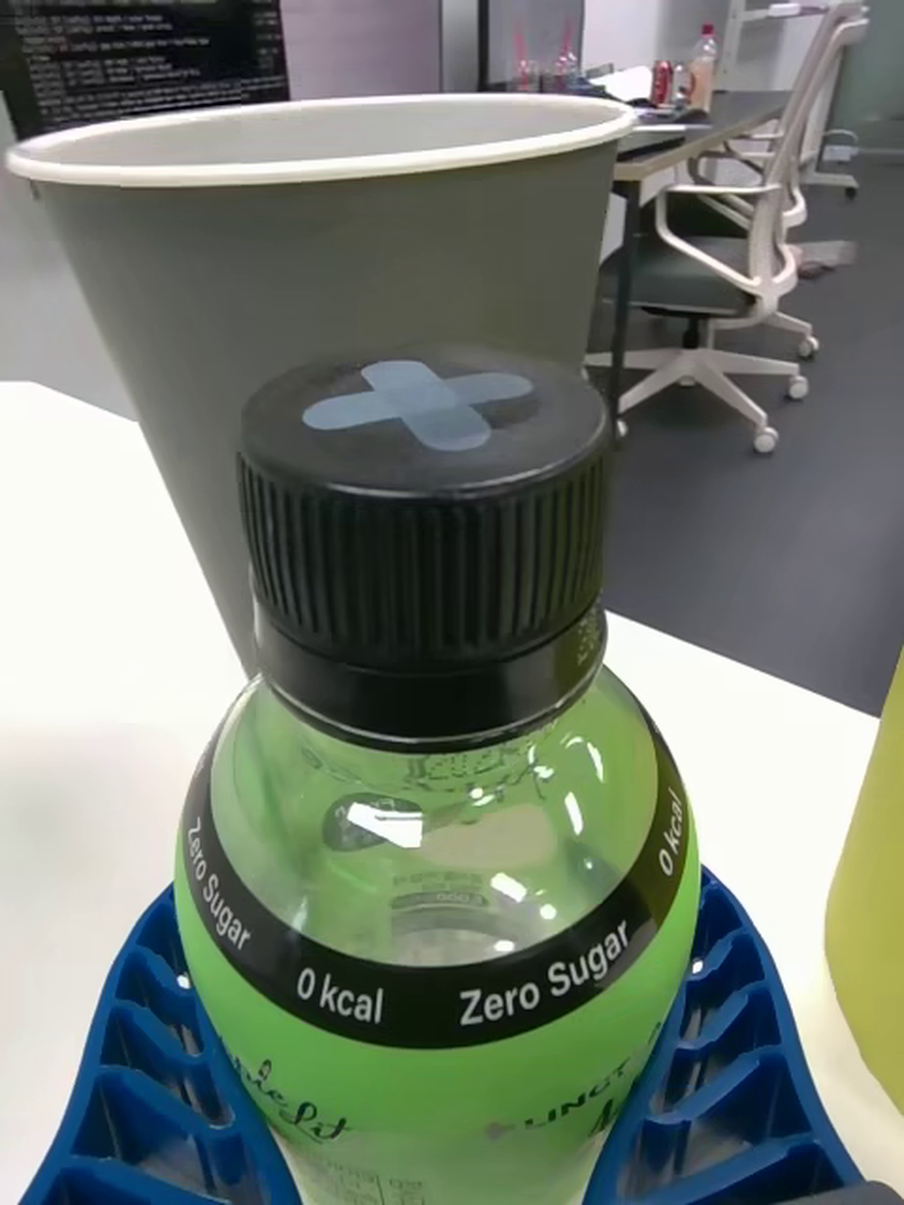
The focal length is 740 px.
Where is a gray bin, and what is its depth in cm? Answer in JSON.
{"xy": [225, 283], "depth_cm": 20.2}
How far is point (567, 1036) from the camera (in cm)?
7.8
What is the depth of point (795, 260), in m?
1.943
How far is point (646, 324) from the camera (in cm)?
232.7
